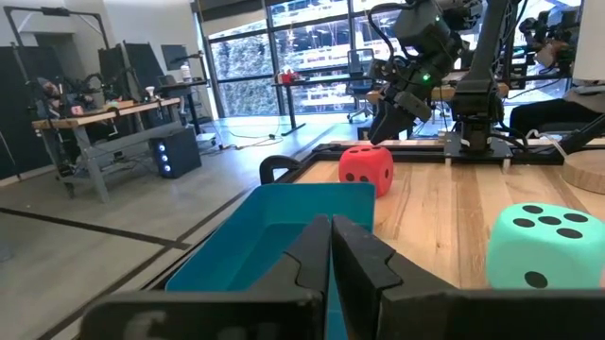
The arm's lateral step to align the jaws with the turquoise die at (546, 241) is 20 cm right.
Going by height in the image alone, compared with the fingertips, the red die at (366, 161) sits higher.
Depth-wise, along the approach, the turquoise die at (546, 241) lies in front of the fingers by 13 cm.
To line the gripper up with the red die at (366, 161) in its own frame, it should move 10 cm right and 11 cm down.
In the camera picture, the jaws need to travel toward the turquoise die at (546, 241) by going down.
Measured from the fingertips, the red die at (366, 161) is 44 cm away.
